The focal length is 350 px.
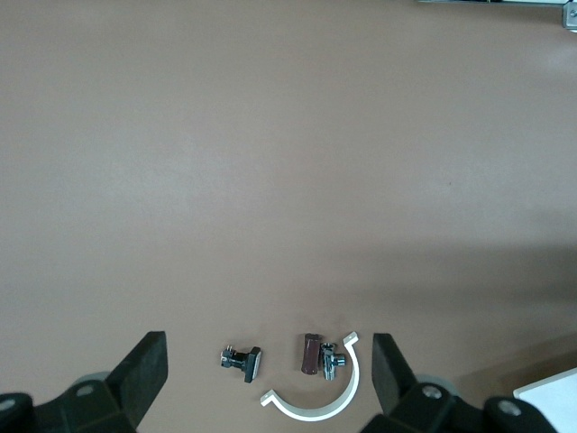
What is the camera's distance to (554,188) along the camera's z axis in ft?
1.985

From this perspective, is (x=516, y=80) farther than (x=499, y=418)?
Yes

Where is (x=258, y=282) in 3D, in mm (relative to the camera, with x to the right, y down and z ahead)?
(-57, 107, 600)

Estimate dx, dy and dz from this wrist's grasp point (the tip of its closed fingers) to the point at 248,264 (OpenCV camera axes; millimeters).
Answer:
(-63, 14, 435)

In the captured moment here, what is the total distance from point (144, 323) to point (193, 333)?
0.085 m

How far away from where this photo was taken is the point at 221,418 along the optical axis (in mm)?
604

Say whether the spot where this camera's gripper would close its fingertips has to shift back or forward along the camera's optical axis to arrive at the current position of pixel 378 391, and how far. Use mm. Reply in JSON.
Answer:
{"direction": "back", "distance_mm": 28}

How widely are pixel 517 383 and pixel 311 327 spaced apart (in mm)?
382

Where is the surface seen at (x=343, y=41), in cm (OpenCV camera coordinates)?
(8.8, -30.5, 59.1)

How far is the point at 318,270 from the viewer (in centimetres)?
60.2

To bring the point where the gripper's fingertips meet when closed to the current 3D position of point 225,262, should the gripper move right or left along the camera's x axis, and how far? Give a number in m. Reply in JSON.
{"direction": "left", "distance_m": 0.102}

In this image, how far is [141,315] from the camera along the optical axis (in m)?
0.598

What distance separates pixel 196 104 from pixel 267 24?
18.1 centimetres

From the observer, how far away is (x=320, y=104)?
0.594 m

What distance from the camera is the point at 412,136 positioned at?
59.8 centimetres

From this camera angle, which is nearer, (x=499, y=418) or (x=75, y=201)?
(x=499, y=418)

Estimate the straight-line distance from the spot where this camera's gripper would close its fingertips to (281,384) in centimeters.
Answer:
49.5

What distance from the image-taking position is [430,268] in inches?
23.81

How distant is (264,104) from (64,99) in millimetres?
338

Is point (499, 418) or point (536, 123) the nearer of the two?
point (499, 418)

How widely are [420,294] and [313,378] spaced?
0.777 feet

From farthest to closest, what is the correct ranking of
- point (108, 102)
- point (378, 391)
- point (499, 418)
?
point (108, 102)
point (378, 391)
point (499, 418)

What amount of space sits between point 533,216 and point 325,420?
1.673ft

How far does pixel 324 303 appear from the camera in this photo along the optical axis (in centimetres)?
60.3

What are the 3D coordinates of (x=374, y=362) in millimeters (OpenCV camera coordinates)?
(35, 59, 146)

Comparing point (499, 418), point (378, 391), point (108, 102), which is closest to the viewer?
point (499, 418)

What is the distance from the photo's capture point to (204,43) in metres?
0.586
